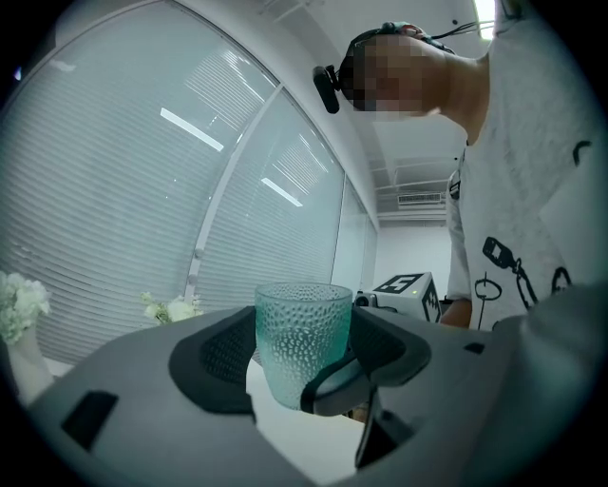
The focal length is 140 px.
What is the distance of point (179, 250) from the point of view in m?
0.40

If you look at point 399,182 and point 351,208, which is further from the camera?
point 399,182

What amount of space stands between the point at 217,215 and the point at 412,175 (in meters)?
3.48

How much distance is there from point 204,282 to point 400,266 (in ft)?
11.28

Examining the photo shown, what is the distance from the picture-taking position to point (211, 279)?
49.0cm

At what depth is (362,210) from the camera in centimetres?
207.7

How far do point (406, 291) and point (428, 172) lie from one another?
353.1 cm

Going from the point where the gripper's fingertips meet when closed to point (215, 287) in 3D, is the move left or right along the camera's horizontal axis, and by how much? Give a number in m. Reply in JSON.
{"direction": "left", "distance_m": 0.361}

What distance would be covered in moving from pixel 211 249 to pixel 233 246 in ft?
0.31

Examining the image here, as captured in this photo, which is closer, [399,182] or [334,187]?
[334,187]

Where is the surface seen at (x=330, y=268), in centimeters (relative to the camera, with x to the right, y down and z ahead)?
(23.1, 24.3, 123.5)

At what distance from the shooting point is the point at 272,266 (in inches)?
29.05

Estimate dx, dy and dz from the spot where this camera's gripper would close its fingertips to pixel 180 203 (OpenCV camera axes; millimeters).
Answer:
(-442, -188, 290)

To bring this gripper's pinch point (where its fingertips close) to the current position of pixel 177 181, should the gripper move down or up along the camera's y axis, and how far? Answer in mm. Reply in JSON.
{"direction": "up", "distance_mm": 265}

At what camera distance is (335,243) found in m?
1.33

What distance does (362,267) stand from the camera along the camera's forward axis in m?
2.12

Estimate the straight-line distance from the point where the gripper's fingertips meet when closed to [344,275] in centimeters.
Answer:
149.8

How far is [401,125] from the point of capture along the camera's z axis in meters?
1.64

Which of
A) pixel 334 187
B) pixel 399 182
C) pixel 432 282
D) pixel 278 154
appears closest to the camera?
pixel 432 282

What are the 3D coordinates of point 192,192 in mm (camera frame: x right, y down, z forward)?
(-409, -179, 431)

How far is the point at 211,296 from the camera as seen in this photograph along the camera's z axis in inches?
19.06

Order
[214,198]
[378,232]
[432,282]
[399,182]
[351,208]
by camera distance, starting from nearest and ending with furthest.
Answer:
1. [432,282]
2. [214,198]
3. [351,208]
4. [399,182]
5. [378,232]

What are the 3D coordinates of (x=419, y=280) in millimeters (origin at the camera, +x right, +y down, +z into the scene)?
(128, 43, 131)

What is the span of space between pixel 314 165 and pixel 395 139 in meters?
2.05

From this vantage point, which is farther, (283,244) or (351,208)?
(351,208)

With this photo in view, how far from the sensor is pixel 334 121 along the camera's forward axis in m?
1.35

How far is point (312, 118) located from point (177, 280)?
1.41m
